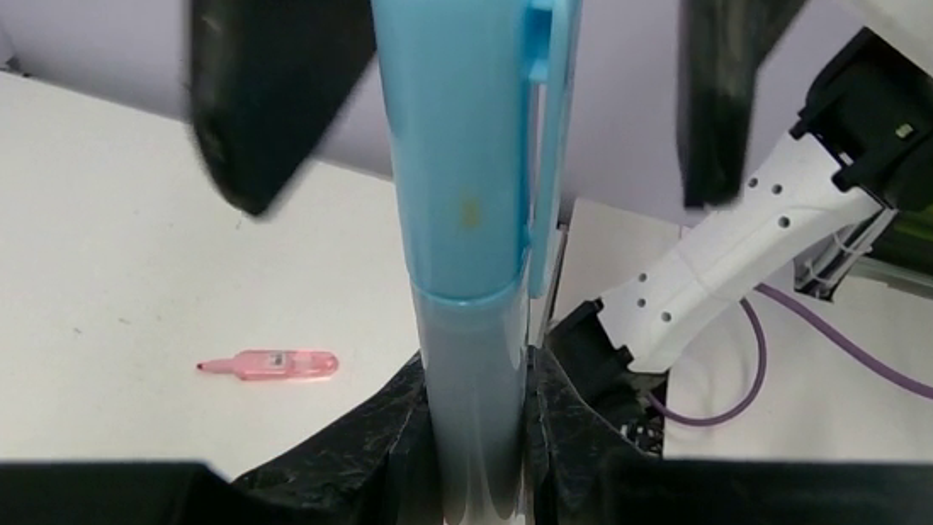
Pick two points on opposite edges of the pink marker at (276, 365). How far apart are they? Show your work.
True size ≈ 12.1 cm
Opposite edges: (197, 365), (339, 365)
Size in pixels = 339 - 197 = 142 px
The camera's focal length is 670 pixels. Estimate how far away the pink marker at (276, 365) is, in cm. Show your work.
Distance = focal length × true size / size in pixels = 670 × 12.1 / 142 = 57.1 cm
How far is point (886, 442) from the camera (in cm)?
67.2
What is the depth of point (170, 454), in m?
0.54
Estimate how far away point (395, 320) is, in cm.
65.5
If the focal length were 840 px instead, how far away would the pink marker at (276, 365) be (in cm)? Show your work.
Distance = focal length × true size / size in pixels = 840 × 12.1 / 142 = 71.6 cm
